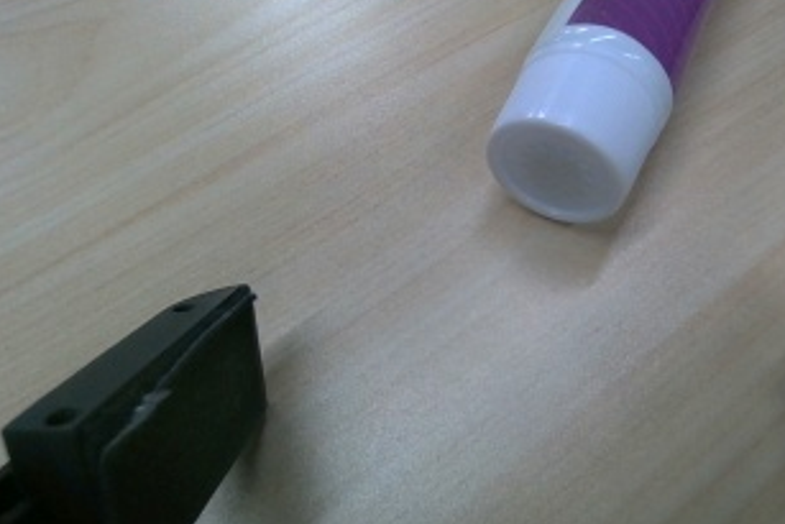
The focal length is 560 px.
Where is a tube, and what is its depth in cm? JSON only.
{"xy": [586, 111], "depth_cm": 9.4}
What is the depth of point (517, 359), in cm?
10.5
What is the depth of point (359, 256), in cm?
11.4
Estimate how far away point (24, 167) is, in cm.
12.4
